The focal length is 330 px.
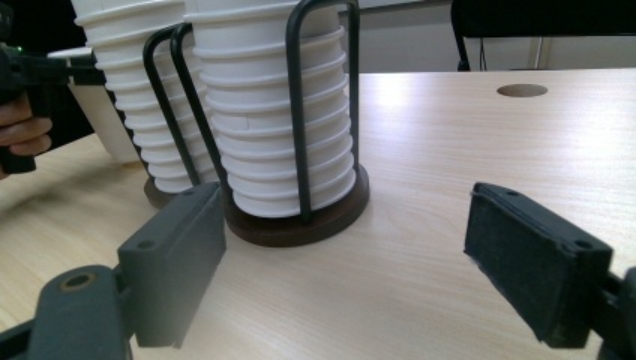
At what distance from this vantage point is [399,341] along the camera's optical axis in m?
0.14

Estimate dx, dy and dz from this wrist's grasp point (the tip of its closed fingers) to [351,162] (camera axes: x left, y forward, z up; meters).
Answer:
(-0.014, 0.105, 0.018)

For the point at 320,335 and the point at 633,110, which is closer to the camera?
the point at 320,335

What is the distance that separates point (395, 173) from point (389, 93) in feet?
0.69

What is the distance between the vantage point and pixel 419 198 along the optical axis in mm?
224

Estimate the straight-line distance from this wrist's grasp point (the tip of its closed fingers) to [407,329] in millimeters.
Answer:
74

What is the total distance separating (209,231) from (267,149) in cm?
9.5

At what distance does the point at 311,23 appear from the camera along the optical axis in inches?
6.26

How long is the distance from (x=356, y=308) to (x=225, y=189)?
12.4 centimetres

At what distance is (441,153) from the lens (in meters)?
0.27

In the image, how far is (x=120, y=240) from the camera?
0.777ft

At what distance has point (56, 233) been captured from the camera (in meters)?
0.26

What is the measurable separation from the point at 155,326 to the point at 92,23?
209 millimetres

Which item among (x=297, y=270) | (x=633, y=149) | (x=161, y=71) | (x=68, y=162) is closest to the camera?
(x=297, y=270)

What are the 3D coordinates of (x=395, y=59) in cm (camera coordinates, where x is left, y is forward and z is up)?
(-38.4, 160.7, 59.4)

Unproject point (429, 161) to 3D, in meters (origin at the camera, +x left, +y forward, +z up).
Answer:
(-0.091, 0.264, 0.015)

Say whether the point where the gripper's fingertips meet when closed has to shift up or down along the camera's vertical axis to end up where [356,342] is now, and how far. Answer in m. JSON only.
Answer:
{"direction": "down", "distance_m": 0.065}

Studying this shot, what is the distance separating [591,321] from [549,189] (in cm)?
17.4

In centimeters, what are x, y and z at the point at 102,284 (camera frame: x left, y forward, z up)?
(4.0, 6.1, -2.0)

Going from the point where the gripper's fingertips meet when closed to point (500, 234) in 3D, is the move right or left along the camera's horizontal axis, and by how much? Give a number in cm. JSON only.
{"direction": "right", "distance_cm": 3.7}

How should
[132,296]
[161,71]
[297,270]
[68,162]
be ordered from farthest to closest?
[68,162] > [161,71] > [297,270] > [132,296]

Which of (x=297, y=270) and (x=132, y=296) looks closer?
(x=132, y=296)

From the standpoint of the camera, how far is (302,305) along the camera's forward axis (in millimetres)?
163

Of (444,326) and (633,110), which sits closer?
(444,326)

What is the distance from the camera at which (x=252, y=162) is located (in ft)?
0.62

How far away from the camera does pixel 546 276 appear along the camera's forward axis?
6.7 cm
